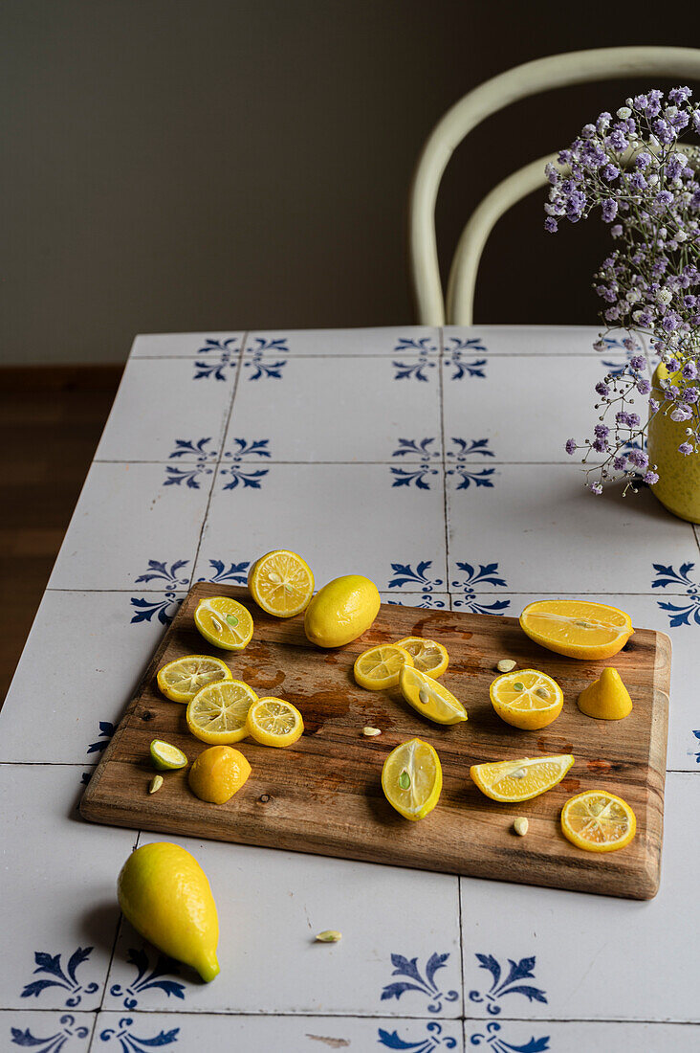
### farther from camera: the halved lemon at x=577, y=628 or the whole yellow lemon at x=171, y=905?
The halved lemon

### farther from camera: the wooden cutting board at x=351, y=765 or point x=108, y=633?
Point x=108, y=633

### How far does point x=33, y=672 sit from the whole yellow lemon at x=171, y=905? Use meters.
Around 0.291 meters

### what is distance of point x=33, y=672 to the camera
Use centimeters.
Around 120.3 centimeters

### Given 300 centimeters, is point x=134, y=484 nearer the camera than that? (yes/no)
Yes

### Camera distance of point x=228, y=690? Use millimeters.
Around 1122 millimeters

